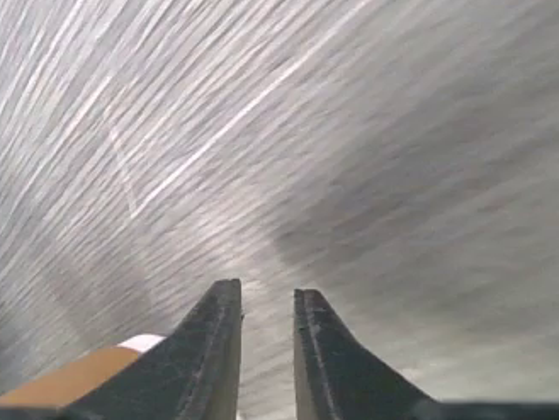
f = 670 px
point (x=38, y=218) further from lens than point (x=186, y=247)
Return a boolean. True
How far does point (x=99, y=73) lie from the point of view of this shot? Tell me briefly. Close to 18 centimeters.
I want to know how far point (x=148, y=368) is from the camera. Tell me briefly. The depth is 9 centimeters.
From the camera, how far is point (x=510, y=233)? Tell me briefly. Roughly 13 centimeters from the viewpoint.
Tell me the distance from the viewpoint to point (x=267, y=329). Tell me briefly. Around 18 centimeters.
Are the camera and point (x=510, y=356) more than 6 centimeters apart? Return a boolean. True
